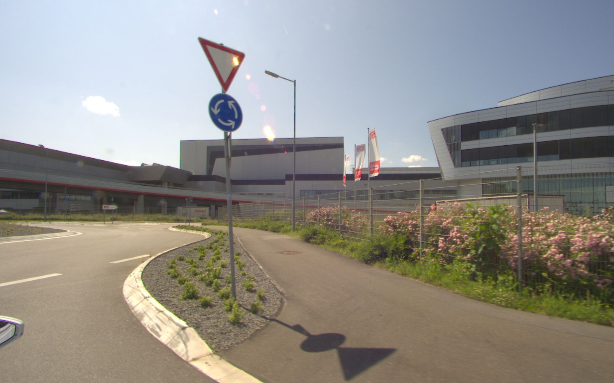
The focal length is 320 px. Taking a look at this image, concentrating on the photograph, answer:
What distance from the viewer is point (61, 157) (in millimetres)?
64609

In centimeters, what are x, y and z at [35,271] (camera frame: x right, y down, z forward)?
(-610, 174, 714)

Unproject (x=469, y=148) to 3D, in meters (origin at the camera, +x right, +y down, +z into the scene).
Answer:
(26.34, -6.75, 52.03)

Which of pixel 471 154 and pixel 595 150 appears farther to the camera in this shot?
pixel 471 154

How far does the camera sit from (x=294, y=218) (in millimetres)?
17129

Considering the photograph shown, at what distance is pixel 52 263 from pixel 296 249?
682cm

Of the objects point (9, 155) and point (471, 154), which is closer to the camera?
point (471, 154)

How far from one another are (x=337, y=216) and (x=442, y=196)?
21.0 ft

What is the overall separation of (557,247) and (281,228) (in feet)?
49.6

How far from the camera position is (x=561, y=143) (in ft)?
148

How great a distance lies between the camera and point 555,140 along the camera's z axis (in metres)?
45.3

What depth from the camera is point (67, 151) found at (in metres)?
64.8

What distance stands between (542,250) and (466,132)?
53.2m

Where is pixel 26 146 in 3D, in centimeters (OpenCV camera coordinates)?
(-4984, -773, 5697)

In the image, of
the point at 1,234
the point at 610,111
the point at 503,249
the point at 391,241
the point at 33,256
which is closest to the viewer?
the point at 503,249

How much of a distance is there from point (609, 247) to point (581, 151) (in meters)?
51.5

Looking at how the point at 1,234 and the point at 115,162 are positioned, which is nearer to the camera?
the point at 1,234

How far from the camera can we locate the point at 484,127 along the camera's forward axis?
5106cm

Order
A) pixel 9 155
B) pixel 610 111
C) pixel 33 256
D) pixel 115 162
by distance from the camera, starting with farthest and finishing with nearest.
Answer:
pixel 115 162 → pixel 9 155 → pixel 610 111 → pixel 33 256

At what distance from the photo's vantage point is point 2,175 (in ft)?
146

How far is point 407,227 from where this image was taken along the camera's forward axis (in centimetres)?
840

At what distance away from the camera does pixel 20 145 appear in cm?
5606

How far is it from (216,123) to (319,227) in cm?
873
